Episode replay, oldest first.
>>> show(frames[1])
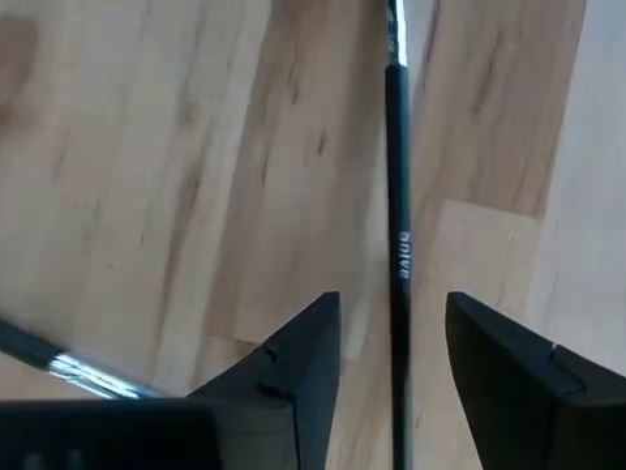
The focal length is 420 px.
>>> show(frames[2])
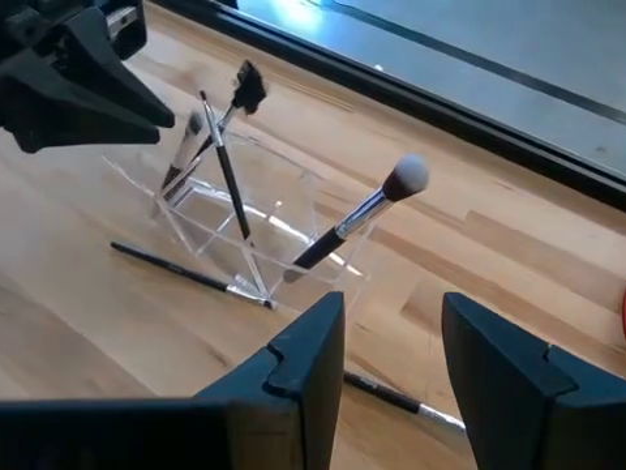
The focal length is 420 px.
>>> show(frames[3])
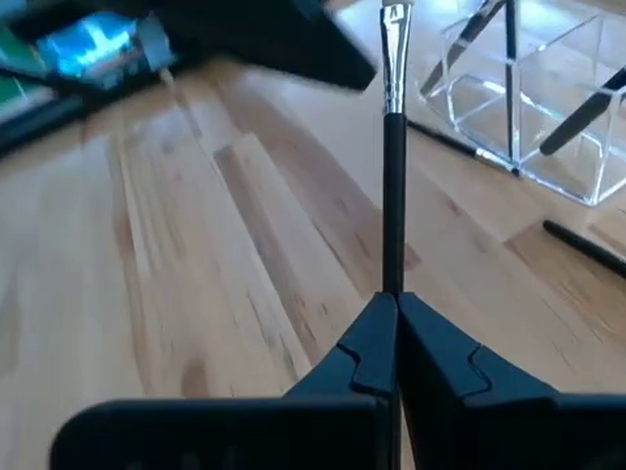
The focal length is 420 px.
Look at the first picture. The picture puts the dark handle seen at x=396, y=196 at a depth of 11 cm.
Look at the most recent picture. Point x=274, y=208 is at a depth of 33 cm.
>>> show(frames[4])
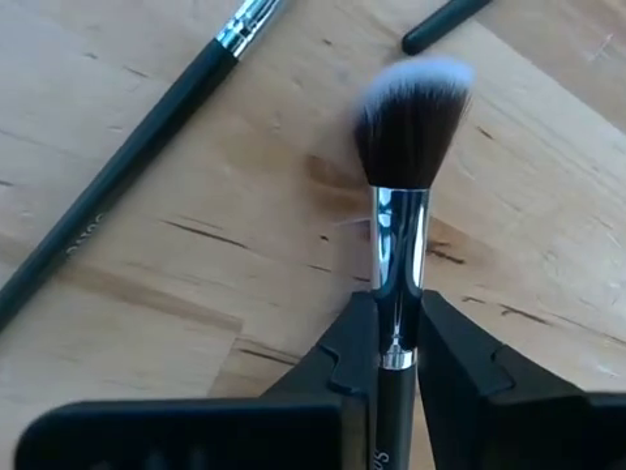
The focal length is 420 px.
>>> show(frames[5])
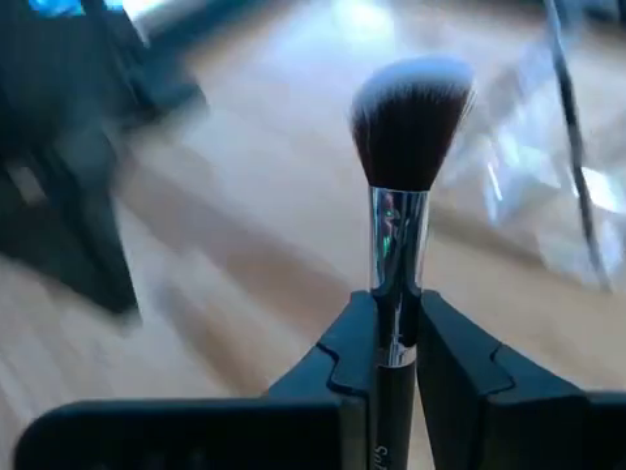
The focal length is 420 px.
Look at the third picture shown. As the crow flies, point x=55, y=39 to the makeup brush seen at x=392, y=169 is 95 cm.
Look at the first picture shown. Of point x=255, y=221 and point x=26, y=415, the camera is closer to point x=26, y=415.
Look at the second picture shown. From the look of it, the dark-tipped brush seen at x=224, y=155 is 29 cm from the camera.
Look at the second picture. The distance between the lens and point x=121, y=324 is 31 cm.
